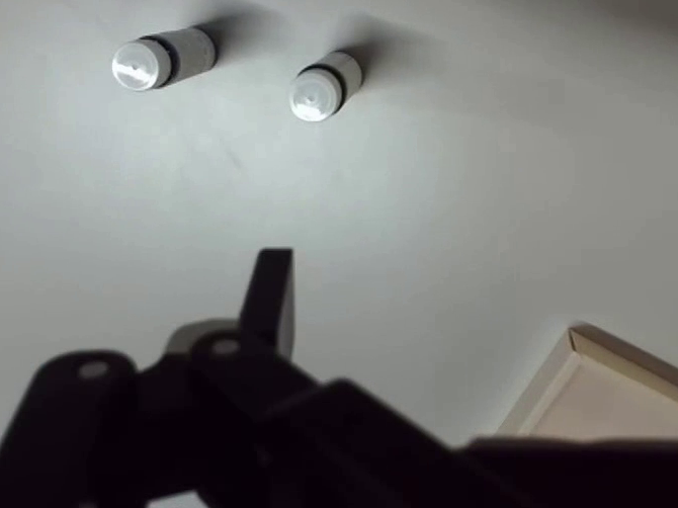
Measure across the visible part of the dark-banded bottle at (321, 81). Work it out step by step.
True size: about 2.4 cm
Edges: (310, 64), (339, 109)
Apparent size = sqrt((339 - 310)^2 + (109 - 64)^2) = 54 px
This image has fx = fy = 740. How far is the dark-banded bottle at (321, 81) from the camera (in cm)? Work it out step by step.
Distance from the camera = focal length * true size / apparent size = 740 * 2.4 / 54 = 32.9 cm
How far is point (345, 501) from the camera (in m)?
0.087
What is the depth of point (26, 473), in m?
0.087
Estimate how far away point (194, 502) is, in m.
0.475
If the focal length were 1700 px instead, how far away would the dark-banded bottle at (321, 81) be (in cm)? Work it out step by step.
Distance from the camera = focal length * true size / apparent size = 1700 * 2.4 / 54 = 75.6 cm
